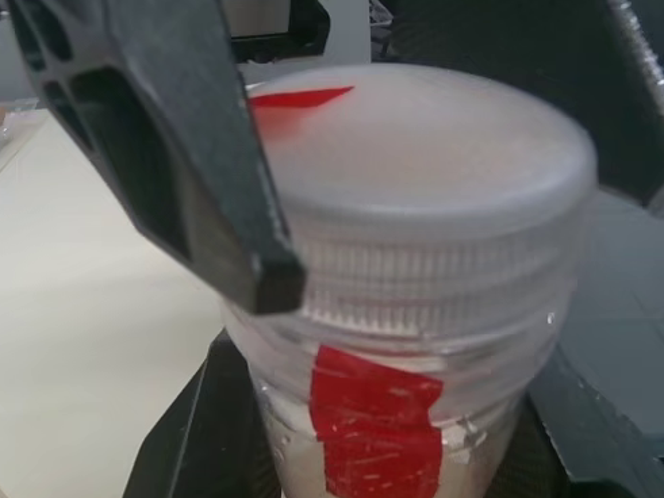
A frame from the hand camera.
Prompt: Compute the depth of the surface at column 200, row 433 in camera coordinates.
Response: Approximately 5.9 centimeters.

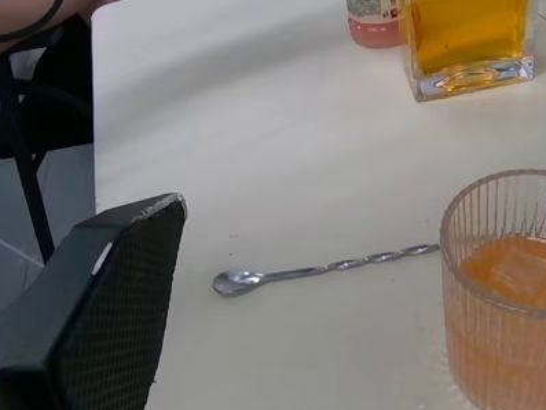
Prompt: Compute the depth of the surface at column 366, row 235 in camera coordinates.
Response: Approximately 32.2 centimeters.

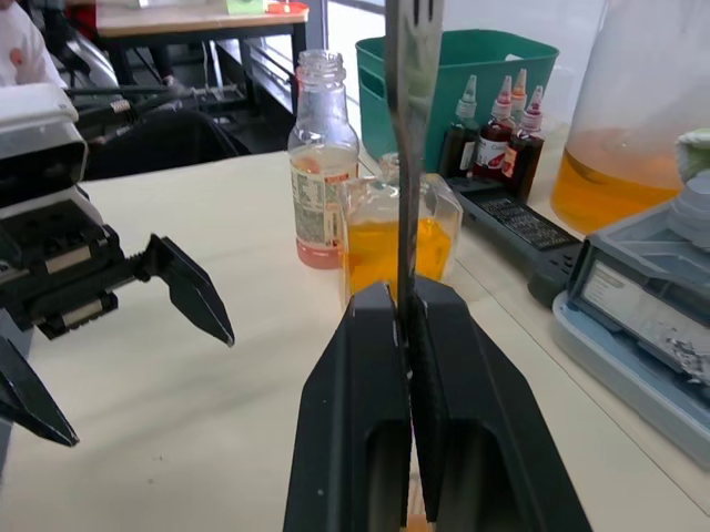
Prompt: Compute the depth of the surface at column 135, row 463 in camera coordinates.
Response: Approximately 27.5 centimeters.

